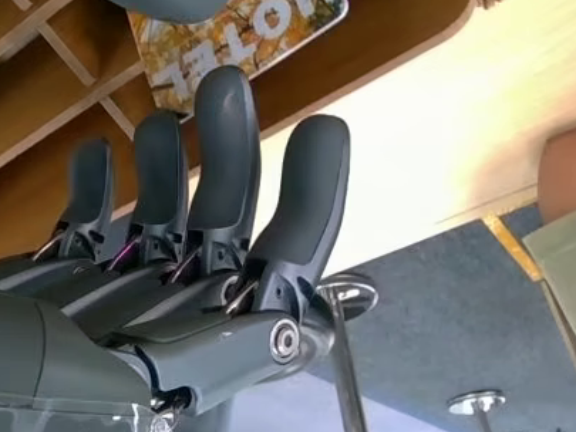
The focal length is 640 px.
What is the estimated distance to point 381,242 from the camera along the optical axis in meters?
0.52

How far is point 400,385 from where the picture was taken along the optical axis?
305.7 centimetres

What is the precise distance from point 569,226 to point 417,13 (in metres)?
0.27

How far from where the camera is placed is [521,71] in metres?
0.37

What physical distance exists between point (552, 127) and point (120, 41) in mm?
320

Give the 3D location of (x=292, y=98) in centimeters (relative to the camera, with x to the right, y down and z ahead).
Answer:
(0.1, -3.2, 17.3)

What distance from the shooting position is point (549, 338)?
9.120 ft

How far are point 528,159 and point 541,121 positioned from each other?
0.131 ft

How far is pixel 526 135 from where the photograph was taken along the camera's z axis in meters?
0.42

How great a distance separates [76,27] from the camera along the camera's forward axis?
0.17 m

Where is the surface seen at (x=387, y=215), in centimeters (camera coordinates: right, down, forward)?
(7.3, -0.1, 48.5)

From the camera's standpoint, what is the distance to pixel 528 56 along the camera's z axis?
14.25 inches

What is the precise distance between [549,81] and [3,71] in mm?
303

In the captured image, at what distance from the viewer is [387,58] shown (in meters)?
0.16

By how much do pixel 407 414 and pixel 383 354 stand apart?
32.19 inches

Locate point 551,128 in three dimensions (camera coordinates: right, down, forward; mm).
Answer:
(166, -56, 418)

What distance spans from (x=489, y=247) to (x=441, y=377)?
44.14 inches

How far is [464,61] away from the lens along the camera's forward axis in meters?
0.36
